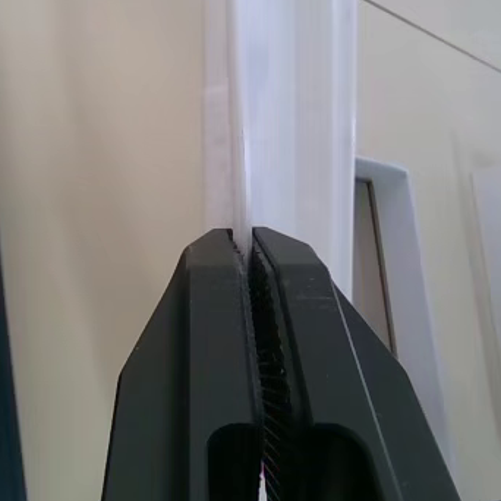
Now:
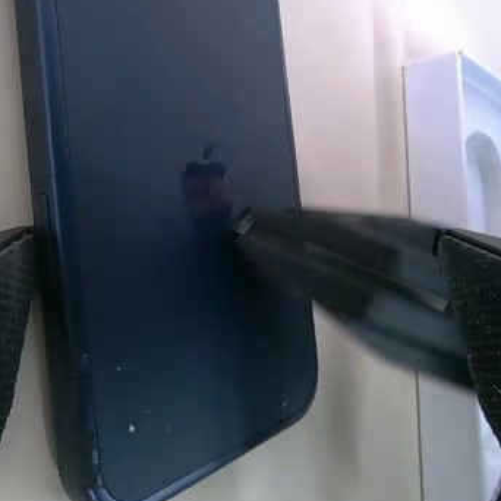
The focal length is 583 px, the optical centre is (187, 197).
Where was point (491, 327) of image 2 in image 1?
on the gripper
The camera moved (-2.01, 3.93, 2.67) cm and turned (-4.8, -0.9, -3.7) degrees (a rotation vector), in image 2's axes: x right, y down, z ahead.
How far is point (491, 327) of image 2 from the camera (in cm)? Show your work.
Match in image 1: it moves with the camera, so can't triangulate
Depth ≈ 8.4 cm
